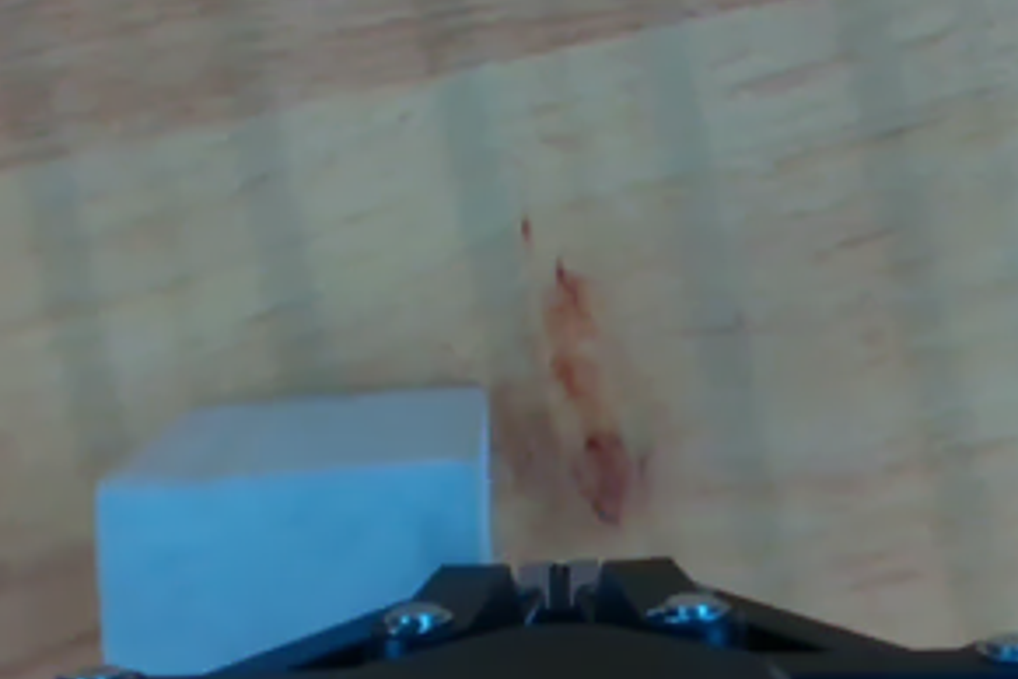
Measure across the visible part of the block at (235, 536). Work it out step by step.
Actual span ≈ 6.0 cm
Edges: (100, 549), (487, 512)
Apparent span = √((487 − 100)² + (549 − 512)²) = 389 px
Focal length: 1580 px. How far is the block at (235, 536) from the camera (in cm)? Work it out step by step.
Distance from the camera = focal length × actual span / apparent span = 1580 × 6.0 / 389 = 24.4 cm
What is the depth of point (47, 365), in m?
0.30
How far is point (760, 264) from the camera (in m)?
0.31
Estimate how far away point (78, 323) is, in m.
0.30
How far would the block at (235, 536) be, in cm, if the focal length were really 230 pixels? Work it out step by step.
Distance from the camera = focal length × actual span / apparent span = 230 × 6.0 / 389 = 3.5 cm
